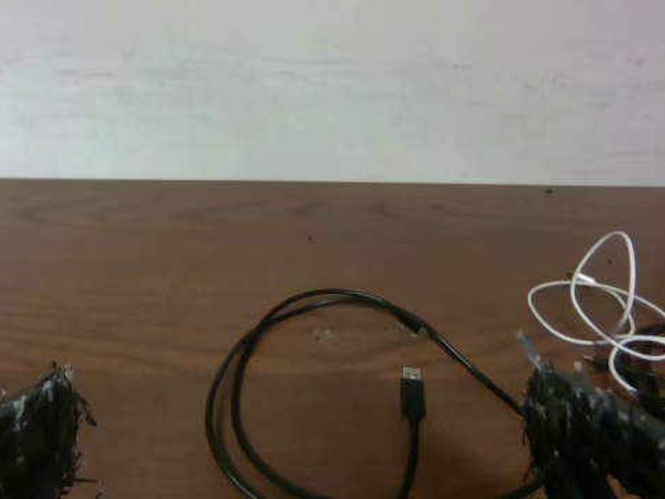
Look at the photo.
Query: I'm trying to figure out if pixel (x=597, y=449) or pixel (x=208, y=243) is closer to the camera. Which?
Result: Pixel (x=597, y=449)
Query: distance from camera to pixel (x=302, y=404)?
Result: About 0.299 m
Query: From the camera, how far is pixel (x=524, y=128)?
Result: About 0.605 m
